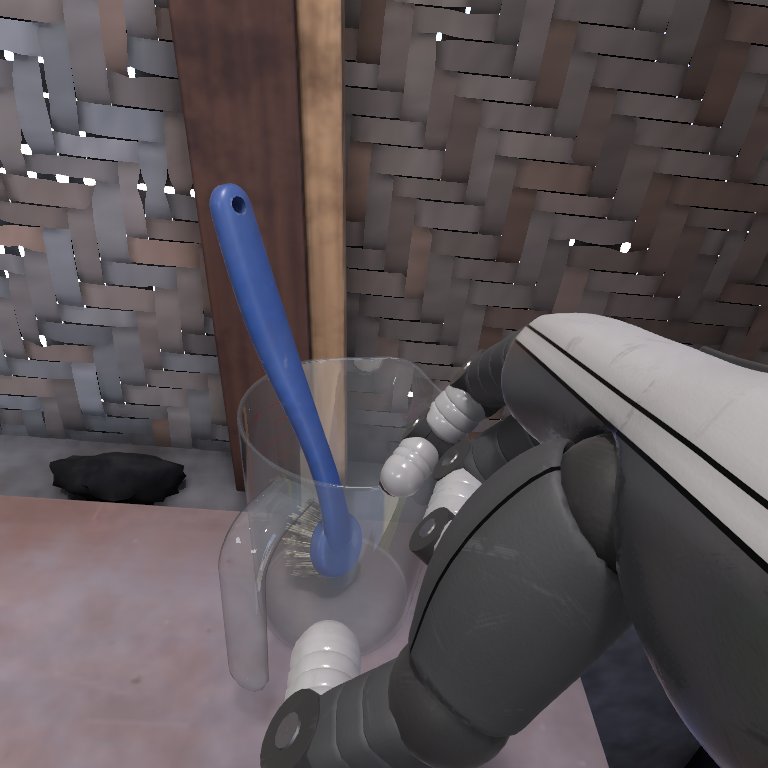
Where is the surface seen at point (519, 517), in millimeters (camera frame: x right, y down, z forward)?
(20, 19, 83)

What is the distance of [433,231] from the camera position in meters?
0.434

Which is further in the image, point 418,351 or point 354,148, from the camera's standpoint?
point 418,351

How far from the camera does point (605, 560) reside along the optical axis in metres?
0.080

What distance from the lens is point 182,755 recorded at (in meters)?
0.291

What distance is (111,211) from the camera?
422mm

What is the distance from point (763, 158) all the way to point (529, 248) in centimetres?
17.3

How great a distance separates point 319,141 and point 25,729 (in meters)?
0.363

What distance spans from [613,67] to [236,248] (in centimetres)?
27.8

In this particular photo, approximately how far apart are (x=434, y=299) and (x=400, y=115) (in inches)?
5.44

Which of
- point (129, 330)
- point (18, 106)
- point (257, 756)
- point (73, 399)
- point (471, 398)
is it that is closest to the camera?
point (471, 398)

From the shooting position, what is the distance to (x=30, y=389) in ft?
1.660

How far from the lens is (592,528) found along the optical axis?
0.079 metres

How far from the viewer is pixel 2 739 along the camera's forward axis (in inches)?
11.34

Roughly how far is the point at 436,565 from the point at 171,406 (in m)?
0.470

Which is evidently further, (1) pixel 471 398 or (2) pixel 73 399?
(2) pixel 73 399

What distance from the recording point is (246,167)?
362 mm

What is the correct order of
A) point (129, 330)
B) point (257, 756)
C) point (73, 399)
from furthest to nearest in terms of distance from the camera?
point (73, 399)
point (129, 330)
point (257, 756)

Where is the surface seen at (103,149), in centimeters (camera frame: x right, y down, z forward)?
(-19.5, -16.3, 40.0)

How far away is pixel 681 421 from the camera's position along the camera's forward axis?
0.072 m

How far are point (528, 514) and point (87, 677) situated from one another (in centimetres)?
33.2

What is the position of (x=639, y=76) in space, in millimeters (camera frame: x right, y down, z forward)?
(169, -204, 382)

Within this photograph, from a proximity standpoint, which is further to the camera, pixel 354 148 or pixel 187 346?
pixel 187 346
